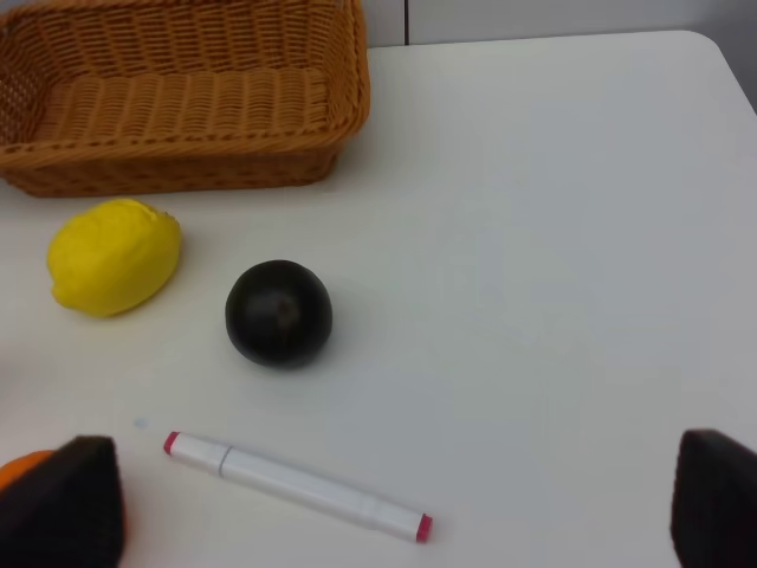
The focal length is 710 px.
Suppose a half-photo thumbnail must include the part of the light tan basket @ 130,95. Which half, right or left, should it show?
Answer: left
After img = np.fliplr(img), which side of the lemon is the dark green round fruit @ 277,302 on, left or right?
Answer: left
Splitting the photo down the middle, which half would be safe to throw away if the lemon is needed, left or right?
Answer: right
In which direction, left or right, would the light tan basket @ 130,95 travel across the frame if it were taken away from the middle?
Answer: left
